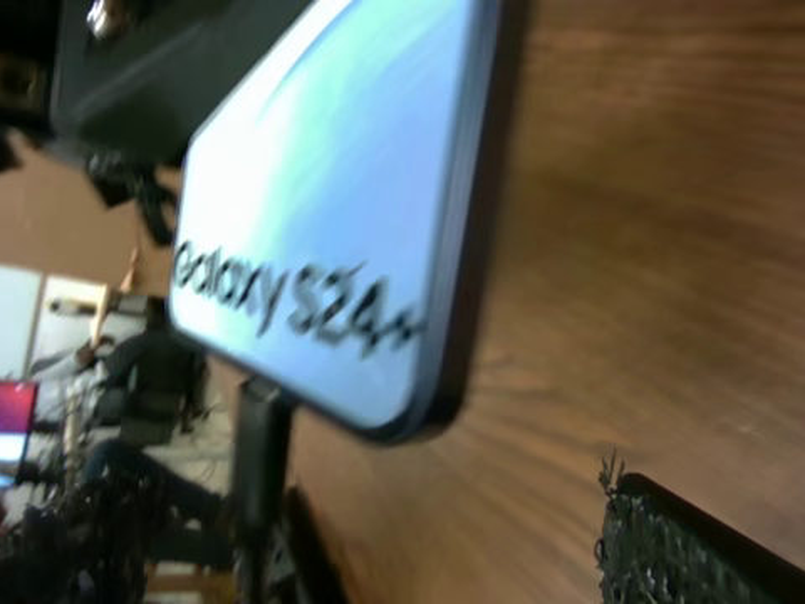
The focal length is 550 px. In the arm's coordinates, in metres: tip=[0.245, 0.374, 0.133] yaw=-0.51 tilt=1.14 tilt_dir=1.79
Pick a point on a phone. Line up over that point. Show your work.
Phone: at (342, 161)
Where the gripper would land: (383, 499)
Offset right in the image ~ 0.032 m (measured in the arm's xy plane; from this camera angle, the point appears left of the landing spot)
Offset up in the image ~ 0.042 m
Image right, in the arm's axes = (cos(yaw), sin(yaw)) = (cos(-0.51), sin(-0.51)) = (0.873, -0.488)
Image up, in the arm's axes = (-sin(yaw), cos(yaw)) = (0.488, 0.873)
Move = offset right * image right + offset up * image up = 0.032 * (0.873, -0.488) + 0.042 * (0.488, 0.873) = (0.048, 0.021) m
Target = tip + move = (0.245, 0.374) + (0.048, 0.021) = (0.293, 0.395) m
Length of the move = sqrt(0.048**2 + 0.021**2) = 0.052 m
Lined up already (within 0.02 m)? 0.052 >= 0.02, so no
